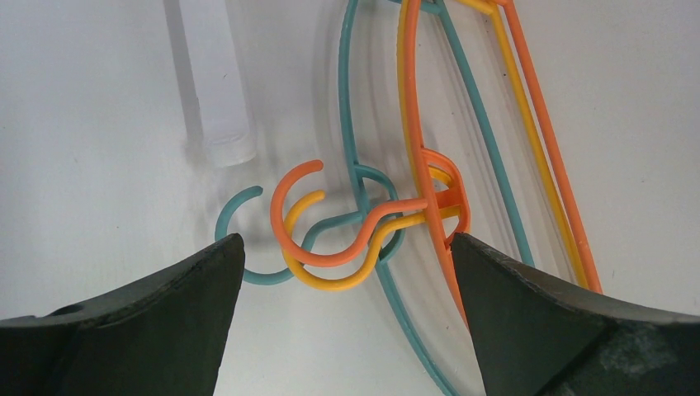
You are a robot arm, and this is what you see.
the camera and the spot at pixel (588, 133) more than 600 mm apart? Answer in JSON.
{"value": false}

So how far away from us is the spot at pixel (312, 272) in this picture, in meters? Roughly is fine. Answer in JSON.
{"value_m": 0.23}

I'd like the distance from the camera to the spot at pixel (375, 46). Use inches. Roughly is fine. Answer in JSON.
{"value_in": 10}

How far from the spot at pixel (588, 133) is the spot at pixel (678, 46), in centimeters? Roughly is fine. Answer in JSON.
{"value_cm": 10}

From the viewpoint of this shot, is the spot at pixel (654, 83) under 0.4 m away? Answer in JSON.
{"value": true}

